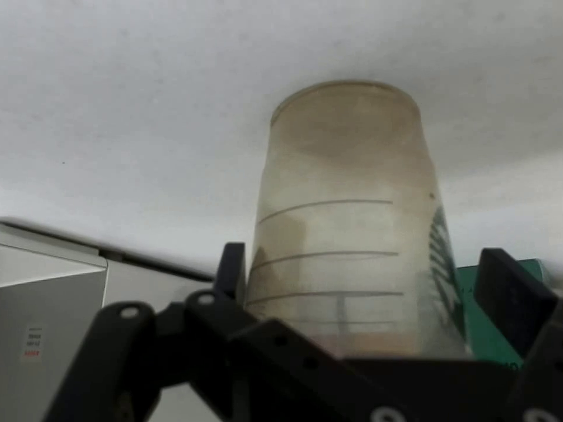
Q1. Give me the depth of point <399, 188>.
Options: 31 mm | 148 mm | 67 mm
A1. 148 mm

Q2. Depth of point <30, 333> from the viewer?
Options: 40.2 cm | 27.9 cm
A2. 40.2 cm

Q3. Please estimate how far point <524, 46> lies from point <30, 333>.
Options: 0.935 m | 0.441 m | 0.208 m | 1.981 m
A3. 0.441 m

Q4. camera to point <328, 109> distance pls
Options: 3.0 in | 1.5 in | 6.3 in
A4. 6.3 in

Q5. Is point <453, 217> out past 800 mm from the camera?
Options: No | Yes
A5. No

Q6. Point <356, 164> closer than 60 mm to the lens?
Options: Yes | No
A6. No

